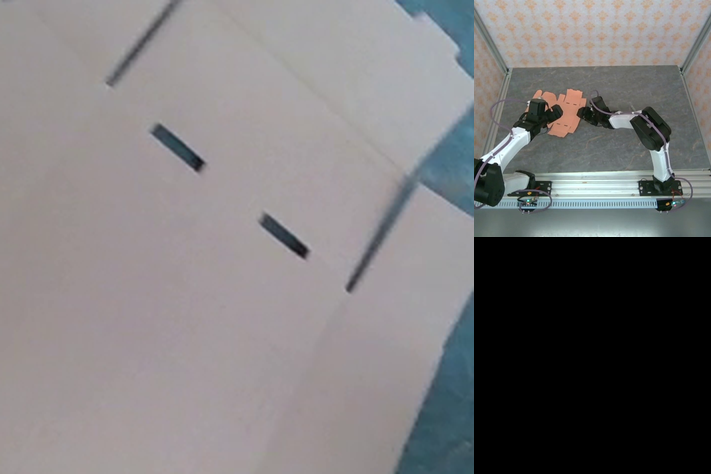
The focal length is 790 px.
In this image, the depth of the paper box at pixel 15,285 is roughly 211 mm.
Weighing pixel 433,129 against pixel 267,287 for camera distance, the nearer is pixel 267,287.
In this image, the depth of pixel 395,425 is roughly 282 mm.
